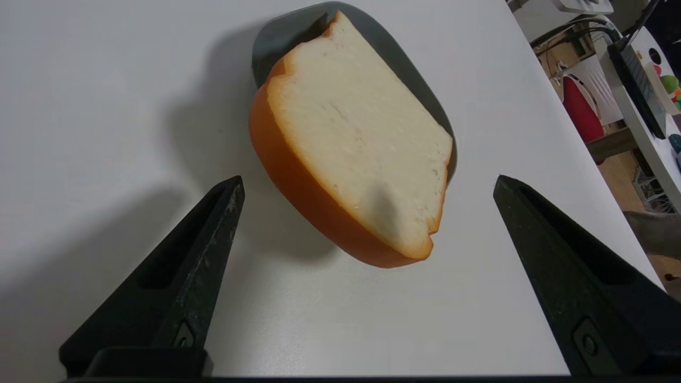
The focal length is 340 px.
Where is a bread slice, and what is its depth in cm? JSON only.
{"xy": [351, 141], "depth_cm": 14.4}
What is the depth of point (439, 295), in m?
0.216
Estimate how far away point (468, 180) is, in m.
0.288
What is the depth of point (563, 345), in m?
0.087
